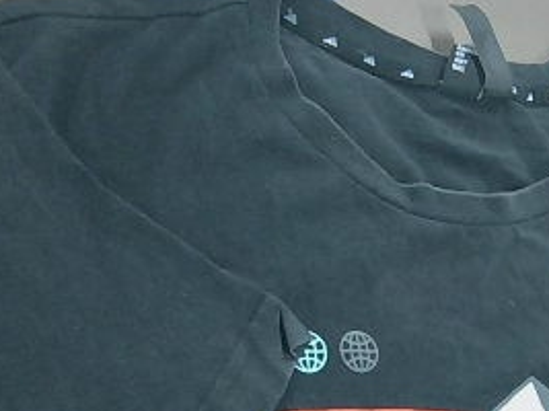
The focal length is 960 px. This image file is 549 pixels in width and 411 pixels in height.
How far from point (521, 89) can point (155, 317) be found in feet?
0.818

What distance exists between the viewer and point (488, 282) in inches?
16.59

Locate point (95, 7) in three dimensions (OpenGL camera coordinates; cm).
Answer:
(-7.1, 7.9, -41.2)

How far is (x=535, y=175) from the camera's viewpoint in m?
0.474

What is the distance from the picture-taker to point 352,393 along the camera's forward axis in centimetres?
36.7

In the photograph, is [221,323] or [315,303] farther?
[315,303]

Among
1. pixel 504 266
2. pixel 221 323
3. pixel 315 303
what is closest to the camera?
pixel 221 323

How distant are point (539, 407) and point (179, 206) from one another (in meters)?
0.174

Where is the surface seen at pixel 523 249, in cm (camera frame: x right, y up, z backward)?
(11.6, -2.0, -43.9)

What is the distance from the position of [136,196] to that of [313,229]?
7.3 centimetres

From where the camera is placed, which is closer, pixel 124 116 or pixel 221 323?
pixel 221 323

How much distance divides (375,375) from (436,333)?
38 millimetres

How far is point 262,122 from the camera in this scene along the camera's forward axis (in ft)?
1.370

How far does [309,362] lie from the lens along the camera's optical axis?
36.8 cm

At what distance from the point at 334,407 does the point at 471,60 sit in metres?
0.204

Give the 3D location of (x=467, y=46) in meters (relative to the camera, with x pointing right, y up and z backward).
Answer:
(0.097, 0.080, -0.485)

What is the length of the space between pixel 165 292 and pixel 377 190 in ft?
0.375

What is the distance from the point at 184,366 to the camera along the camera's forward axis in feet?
1.130

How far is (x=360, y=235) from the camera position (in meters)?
0.407

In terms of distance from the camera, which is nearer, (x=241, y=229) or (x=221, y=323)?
(x=221, y=323)

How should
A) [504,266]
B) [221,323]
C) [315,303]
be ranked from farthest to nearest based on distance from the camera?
[504,266]
[315,303]
[221,323]

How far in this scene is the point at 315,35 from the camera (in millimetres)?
460

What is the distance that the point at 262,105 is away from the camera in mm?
422
